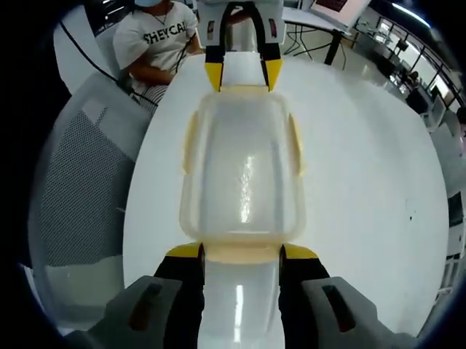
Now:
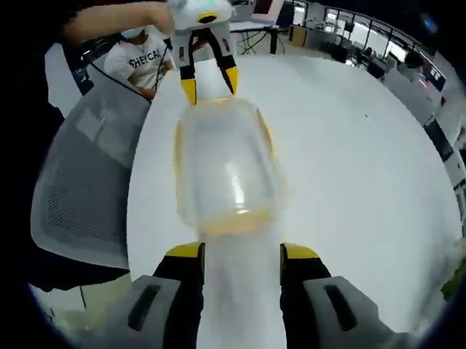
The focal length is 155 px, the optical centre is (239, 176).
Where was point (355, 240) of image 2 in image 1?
out of view
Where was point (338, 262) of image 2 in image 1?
out of view
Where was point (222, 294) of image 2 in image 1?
out of view
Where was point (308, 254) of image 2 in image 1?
on the gripper
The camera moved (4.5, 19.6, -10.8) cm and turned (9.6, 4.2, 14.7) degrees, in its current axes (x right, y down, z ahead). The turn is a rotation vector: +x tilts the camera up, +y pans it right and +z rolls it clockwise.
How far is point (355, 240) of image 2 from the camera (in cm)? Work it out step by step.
Same point in image 1: out of view, so can't triangulate
Depth ≈ 16.5 cm
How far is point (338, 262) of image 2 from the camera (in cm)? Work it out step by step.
Same point in image 1: out of view, so can't triangulate
Depth ≈ 15.4 cm
